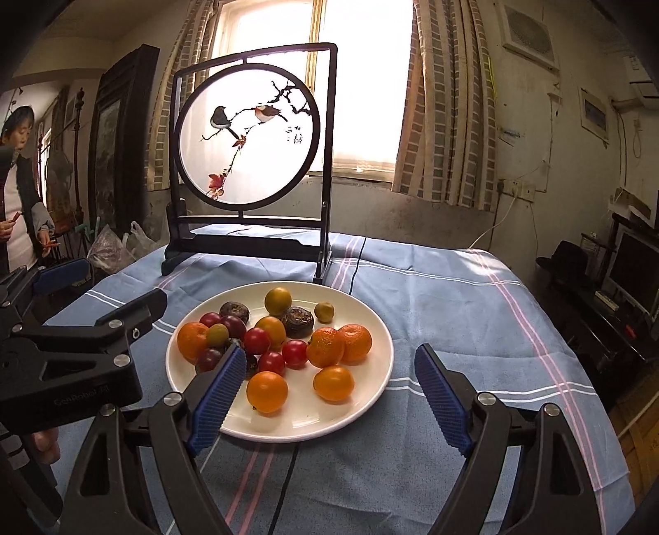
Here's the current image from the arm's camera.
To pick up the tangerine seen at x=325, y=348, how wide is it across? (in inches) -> About 1.4 in.
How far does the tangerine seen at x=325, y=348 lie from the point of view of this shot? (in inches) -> About 9.6 in.
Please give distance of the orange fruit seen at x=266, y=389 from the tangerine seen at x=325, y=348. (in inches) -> About 2.8 in.
